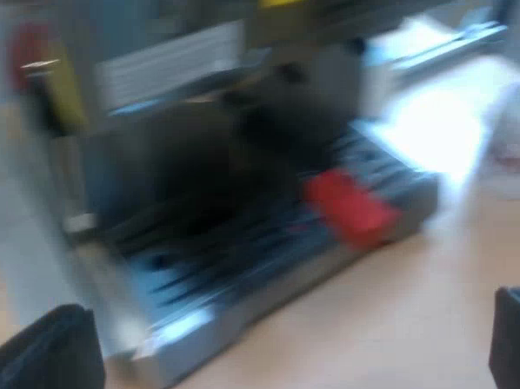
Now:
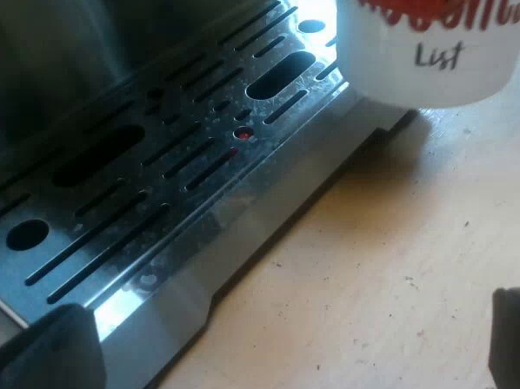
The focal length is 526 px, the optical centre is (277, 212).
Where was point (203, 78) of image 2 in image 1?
[282, 181]
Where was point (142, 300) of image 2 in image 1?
[212, 318]
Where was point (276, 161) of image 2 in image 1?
[310, 252]
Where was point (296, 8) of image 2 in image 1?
[359, 139]
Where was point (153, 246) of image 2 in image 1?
[226, 288]
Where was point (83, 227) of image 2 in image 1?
[193, 265]
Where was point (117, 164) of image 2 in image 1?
[217, 230]
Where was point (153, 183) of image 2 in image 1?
[234, 248]
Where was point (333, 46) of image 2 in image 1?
[373, 178]
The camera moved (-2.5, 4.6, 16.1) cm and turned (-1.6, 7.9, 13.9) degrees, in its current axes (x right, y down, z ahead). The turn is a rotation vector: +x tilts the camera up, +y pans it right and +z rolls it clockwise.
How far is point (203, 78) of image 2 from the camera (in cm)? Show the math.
Same point in image 1: (282, 181)
Lens distortion: small
Without the rotation = (282, 181) rotated by (1.6, -7.9, -13.9) degrees = (200, 175)
Parallax in y = 175 - 78 = 97 px
Pixels from centre = 175 - 212 = -37 px
Depth = (focal length × move down - pixels from centre × move ahead) / parallax = (526 × 4.6 - (-37) × 16.1) / 97 = (2419.6 - (-595.7)) / 97 = 3015.3 / 97 = 31.1 cm
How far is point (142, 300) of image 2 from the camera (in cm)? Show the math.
Same point in image 1: (212, 318)
Lens distortion: small
Without the rotation = (212, 318) rotated by (1.6, -7.9, -13.9) degrees = (164, 327)
Parallax in y = 327 - 300 = 27 px
Pixels from centre = 327 - 212 = 115 px
Depth = (focal length × move down - pixels from centre × move ahead) / parallax = (526 × 4.6 - 115 × 16.1) / 27 = (2419.6 - 1851.5) / 27 = 568.1 / 27 = 21.0 cm
